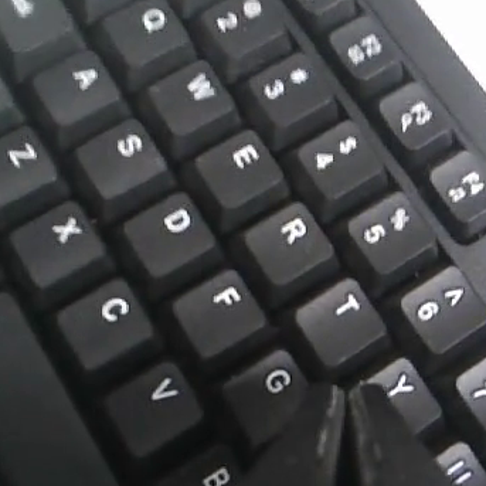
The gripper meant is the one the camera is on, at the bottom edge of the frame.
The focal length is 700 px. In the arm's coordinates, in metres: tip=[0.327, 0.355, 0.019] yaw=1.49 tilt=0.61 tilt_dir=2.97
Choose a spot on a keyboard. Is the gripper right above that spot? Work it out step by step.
Keyboard: pixel (190, 191)
Going straight down, the gripper lands at: (340, 472)
Error right in the picture ~ -0.032 m
Error up in the picture ~ 0.056 m
Picture right, in the arm's axes = (cos(yaw), sin(yaw)) = (cos(1.49), sin(1.49)) = (0.081, 0.997)
Picture up, in the arm's axes = (-sin(yaw), cos(yaw)) = (-0.997, 0.081)
Move = error right * picture right + error up * picture up = -0.032 * (0.081, 0.997) + 0.056 * (-0.997, 0.081) = (-0.058, -0.027) m
Goal = tip + move = (0.327, 0.355) + (-0.058, -0.027) = (0.269, 0.328) m
Distance to move = sqrt((-0.058)**2 + (-0.027)**2) = 0.064 m
Lined up (within 0.02 m)? 0.064 >= 0.02, so no
